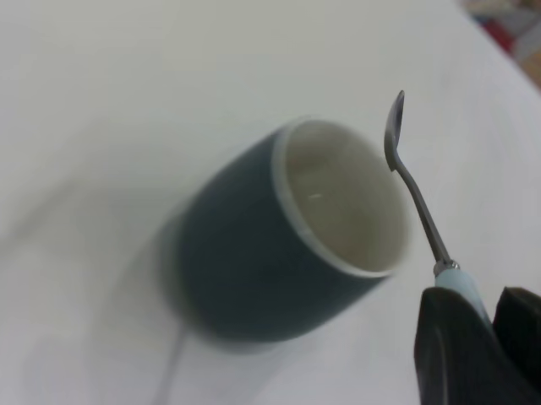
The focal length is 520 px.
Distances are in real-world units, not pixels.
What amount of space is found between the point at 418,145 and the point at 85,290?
12.78 inches

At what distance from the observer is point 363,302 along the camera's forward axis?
1.094 feet

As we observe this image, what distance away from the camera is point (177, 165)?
0.29 meters

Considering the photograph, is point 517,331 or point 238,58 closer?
point 517,331

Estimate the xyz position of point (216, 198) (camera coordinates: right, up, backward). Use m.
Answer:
(-0.026, 0.004, -0.223)

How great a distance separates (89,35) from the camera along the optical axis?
299mm

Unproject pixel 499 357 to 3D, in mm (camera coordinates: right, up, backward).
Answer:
(39, -26, -92)

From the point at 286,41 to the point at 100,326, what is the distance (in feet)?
0.90

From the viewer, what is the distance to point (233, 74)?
1.176ft

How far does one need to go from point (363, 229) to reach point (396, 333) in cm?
12.8

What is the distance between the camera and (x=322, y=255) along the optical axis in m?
0.19

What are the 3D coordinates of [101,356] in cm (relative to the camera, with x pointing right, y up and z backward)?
(-7.5, -6.4, -22.4)

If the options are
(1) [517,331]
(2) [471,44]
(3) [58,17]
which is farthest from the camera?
(2) [471,44]

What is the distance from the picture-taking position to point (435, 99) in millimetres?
527

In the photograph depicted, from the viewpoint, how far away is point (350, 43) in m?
0.47

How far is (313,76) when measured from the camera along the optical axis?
412 millimetres

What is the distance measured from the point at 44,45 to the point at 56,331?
0.15 meters

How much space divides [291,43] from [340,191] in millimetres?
207

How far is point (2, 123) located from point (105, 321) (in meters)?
0.10

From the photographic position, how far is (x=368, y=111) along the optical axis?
43.7cm

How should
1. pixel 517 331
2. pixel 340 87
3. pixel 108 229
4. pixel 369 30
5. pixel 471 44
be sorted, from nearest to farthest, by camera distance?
1. pixel 517 331
2. pixel 108 229
3. pixel 340 87
4. pixel 369 30
5. pixel 471 44

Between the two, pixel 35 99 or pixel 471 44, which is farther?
pixel 471 44

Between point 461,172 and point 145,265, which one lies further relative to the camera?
point 461,172
